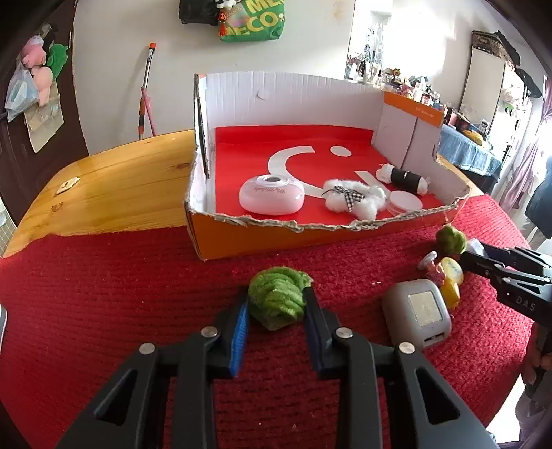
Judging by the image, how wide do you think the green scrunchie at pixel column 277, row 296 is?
roughly 3.1 cm
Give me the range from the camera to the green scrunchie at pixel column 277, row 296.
roughly 10.1 cm
